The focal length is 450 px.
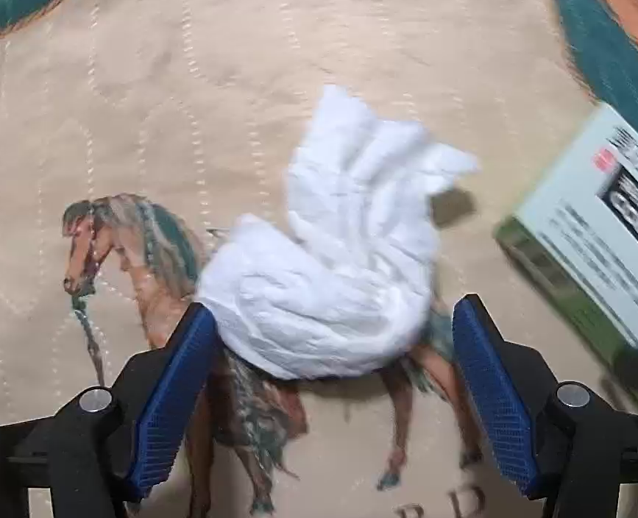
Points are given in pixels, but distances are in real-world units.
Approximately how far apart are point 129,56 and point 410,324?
0.13 m

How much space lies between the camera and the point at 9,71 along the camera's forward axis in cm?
13.0

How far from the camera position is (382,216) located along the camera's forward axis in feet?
0.41

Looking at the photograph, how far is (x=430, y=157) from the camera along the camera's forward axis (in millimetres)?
135

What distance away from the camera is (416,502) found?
126 millimetres

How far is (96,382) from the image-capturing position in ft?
0.40

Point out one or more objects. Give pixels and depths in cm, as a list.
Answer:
- crumpled tissue (344, 268): 12.1 cm

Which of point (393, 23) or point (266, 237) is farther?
point (393, 23)

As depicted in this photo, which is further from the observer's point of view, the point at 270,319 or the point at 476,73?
the point at 476,73

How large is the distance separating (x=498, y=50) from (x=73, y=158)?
0.17 m

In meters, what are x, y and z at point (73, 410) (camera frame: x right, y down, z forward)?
(-0.047, 0.031, 0.075)

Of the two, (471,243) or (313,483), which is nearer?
(313,483)

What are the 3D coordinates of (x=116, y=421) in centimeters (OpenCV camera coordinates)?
(-3.8, 3.2, 7.6)

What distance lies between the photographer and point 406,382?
0.13 metres

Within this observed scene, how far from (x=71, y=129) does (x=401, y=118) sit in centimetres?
11.5

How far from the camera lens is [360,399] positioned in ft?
0.43

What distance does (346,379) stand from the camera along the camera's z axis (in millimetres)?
132

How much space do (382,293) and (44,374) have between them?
0.10 meters
